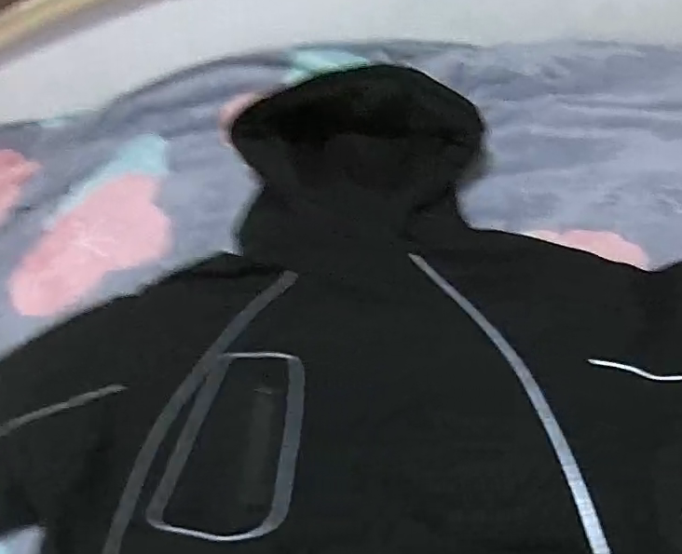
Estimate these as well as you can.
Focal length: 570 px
the jacket at pixel <394, 486> compared to pixel <28, 403>, nearer: jacket at pixel <394, 486>
